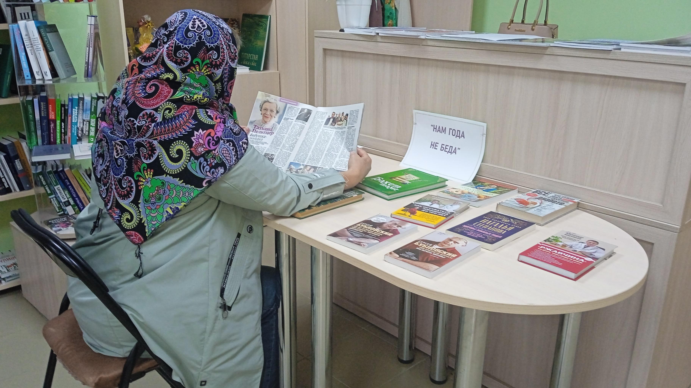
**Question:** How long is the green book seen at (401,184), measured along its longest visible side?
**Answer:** 0.8 feet

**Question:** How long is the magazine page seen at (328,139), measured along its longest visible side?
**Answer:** 0.8 feet

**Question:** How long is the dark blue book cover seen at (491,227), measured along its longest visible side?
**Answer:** 0.7 feet

